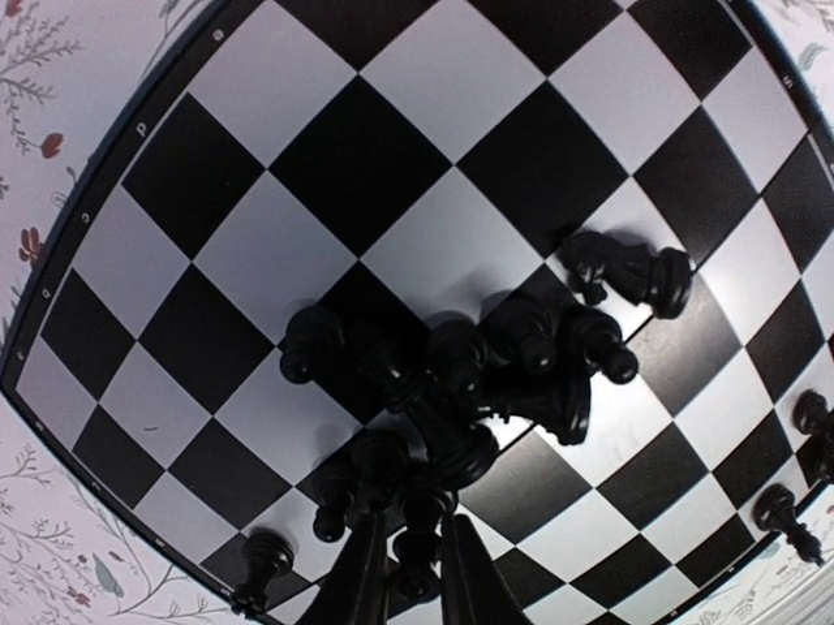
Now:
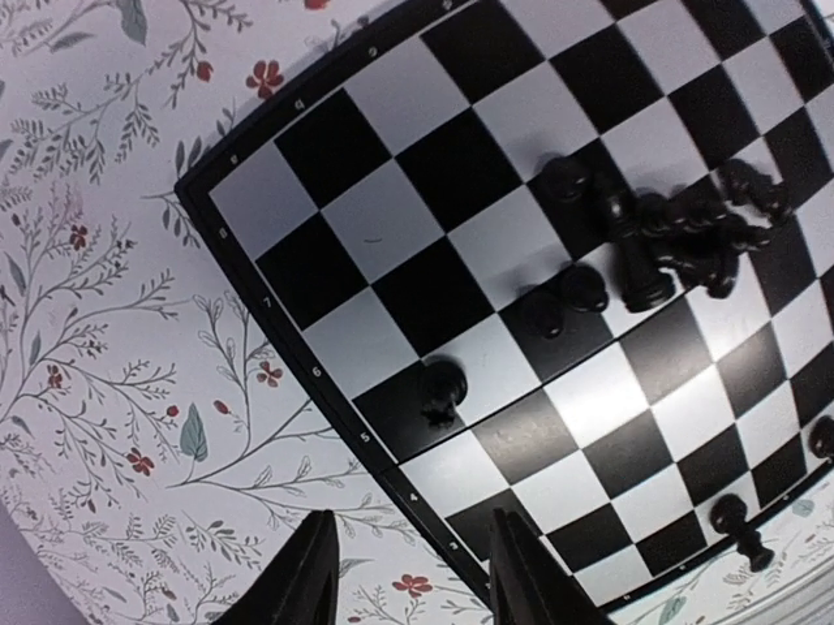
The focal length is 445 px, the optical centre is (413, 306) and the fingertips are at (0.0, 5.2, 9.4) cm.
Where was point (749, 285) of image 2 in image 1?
[633, 391]
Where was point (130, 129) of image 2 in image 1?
out of view
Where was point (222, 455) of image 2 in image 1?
[134, 592]
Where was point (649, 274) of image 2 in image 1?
[459, 441]
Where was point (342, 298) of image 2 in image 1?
[149, 483]
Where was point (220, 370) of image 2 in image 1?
[100, 527]
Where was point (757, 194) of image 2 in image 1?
[622, 281]
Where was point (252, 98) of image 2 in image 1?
[28, 272]
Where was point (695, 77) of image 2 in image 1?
[503, 117]
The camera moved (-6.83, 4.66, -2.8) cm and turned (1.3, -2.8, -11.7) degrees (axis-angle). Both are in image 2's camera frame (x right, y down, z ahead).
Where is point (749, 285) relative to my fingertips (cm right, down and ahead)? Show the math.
In image 1: (633, 391)
Lens distortion: too large to triangulate
Estimated depth ≈ 13.7 cm
Right of the camera ≈ 12.9 cm
Down from the camera ≈ -0.8 cm
From the fingertips = (right, down, depth) − fingertips = (12.9, -0.8, 13.7) − (0.0, 5.2, 9.4) = (12.9, -6.0, 4.3) cm
Between the fingers? no
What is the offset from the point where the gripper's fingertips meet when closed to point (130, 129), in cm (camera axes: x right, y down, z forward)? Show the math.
In image 1: out of view, so can't triangulate
Estimated depth ≈ 16.8 cm
Right of the camera ≈ -13.2 cm
Down from the camera ≈ -8.3 cm
From the fingertips = (right, down, depth) − fingertips = (-13.2, -8.3, 16.8) − (0.0, 5.2, 9.4) = (-13.2, -13.5, 7.4) cm
Between the fingers? no
